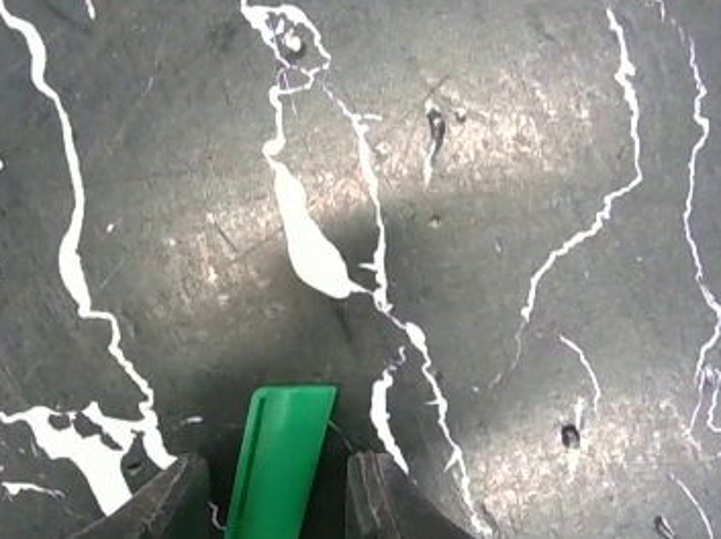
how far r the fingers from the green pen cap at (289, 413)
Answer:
1.2 centimeters
